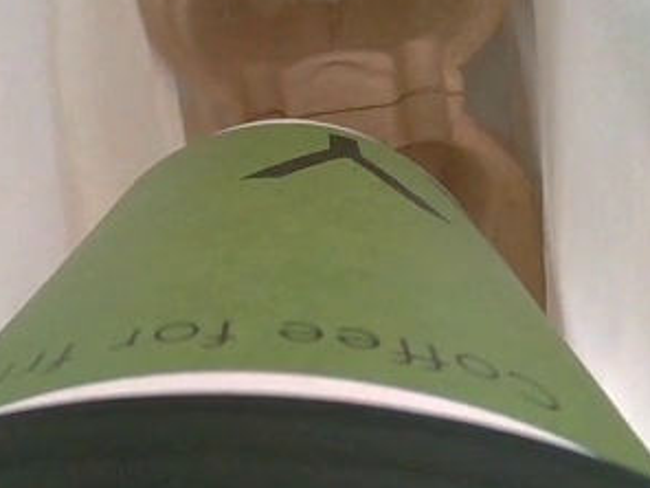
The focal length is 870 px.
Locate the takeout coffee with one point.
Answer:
(284, 308)

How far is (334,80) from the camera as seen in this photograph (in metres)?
0.414

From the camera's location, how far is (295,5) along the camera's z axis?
1.356 ft

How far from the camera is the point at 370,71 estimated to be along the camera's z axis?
414 mm

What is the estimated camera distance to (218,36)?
414 millimetres

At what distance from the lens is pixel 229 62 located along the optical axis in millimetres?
416
